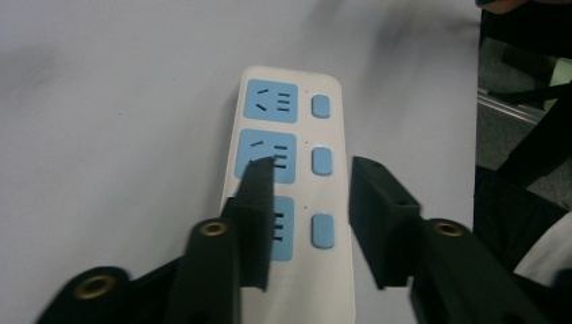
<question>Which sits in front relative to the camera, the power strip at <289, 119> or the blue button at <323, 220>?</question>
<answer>the blue button</answer>
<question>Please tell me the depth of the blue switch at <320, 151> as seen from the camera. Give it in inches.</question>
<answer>7.0 inches</answer>
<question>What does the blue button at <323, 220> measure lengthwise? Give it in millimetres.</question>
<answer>18 millimetres</answer>
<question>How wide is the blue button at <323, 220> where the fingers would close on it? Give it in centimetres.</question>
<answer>1.2 centimetres</answer>
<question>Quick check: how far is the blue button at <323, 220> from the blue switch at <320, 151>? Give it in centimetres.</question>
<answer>4.3 centimetres</answer>
